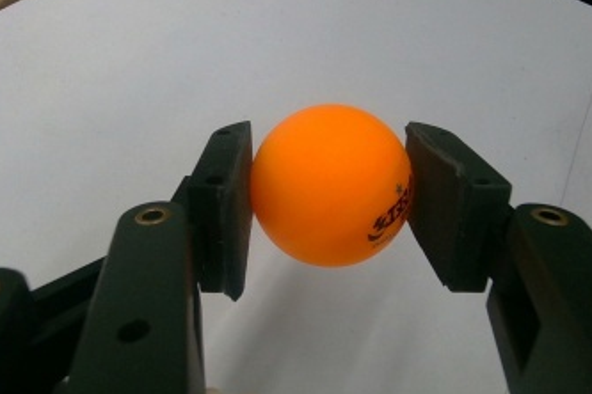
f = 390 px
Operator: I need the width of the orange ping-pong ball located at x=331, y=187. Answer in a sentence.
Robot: The breadth of the orange ping-pong ball located at x=331, y=187 is about 38mm.
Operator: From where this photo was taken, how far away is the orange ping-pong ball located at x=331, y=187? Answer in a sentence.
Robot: The distance from the camera to the orange ping-pong ball located at x=331, y=187 is 81mm.
